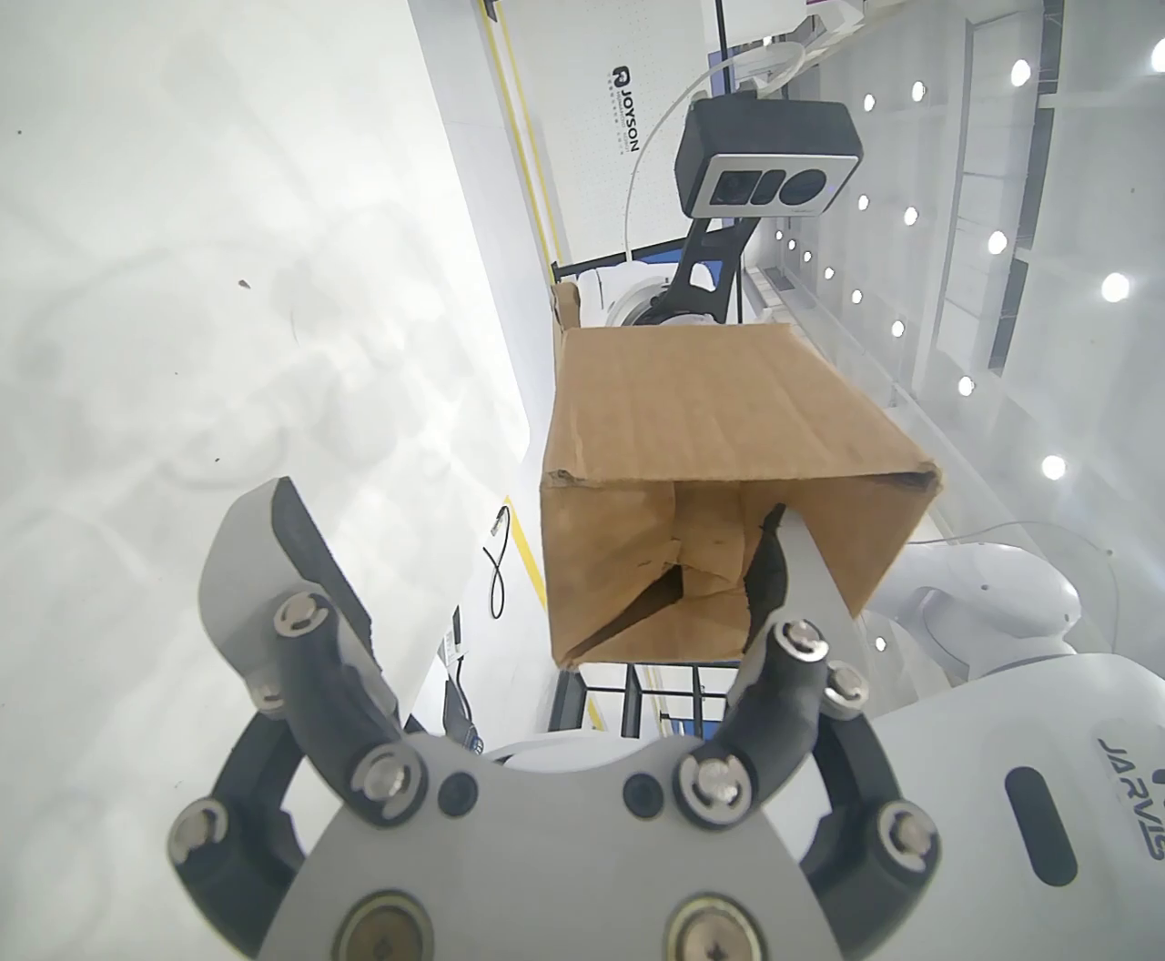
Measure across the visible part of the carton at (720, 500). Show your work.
Physical size ≈ 8.6 cm
Edges: (540, 480), (918, 522)
Apparent size = sqrt((918 - 540)^2 + (522 - 480)^2) = 380 px
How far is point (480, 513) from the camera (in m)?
0.522
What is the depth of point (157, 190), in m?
0.200
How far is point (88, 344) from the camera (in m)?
0.174
